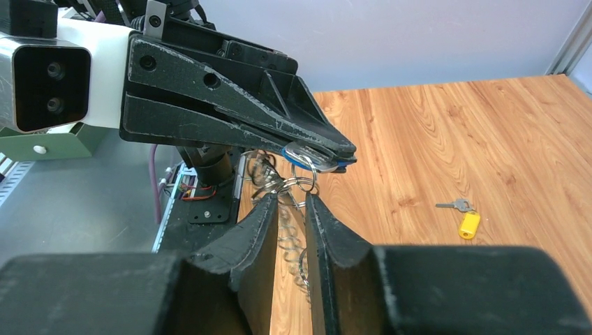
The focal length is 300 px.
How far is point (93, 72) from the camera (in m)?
0.162
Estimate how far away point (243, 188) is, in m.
0.548
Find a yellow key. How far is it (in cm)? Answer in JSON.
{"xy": [467, 230], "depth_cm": 44.3}
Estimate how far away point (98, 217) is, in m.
0.532
